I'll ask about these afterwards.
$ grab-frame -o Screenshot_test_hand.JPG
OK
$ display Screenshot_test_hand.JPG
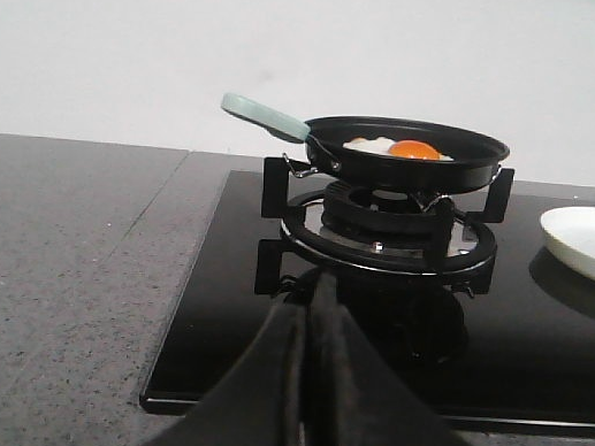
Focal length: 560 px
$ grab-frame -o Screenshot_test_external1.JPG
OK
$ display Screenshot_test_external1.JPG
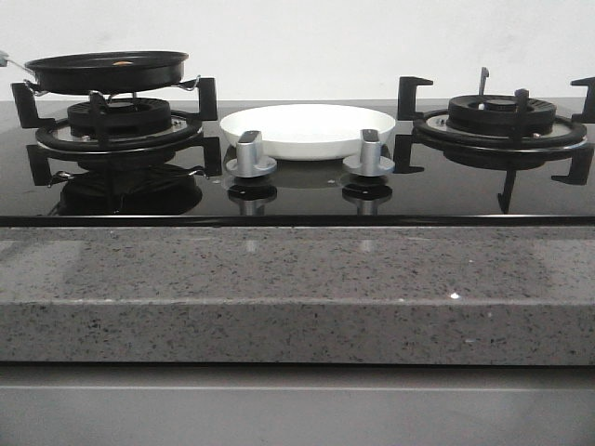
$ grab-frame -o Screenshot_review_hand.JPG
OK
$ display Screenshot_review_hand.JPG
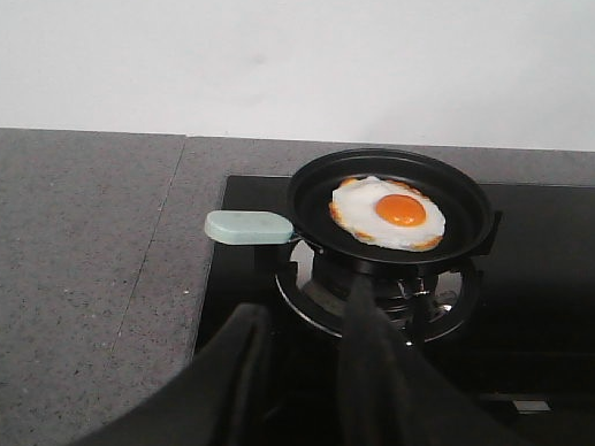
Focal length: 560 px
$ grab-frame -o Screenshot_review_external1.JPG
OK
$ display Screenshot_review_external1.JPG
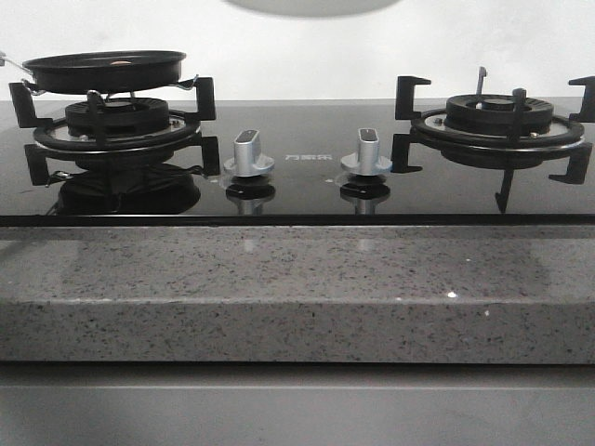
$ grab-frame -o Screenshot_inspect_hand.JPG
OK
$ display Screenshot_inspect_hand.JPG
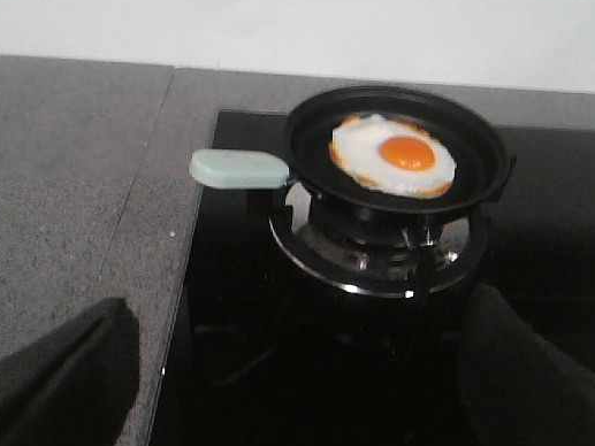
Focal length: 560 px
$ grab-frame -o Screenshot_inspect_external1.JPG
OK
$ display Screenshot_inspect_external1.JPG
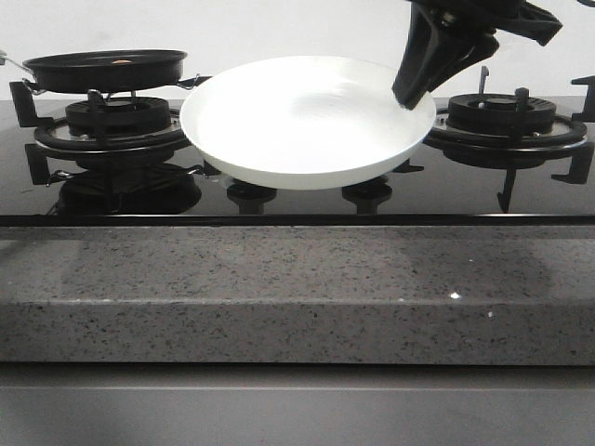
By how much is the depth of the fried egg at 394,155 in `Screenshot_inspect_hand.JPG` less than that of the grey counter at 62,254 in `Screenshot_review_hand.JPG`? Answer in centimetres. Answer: 10.6
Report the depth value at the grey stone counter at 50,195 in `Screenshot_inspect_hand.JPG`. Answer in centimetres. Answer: 47.2
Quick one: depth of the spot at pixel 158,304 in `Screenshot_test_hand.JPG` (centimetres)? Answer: 33.9
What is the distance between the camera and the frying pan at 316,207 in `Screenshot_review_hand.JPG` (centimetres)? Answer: 46.0
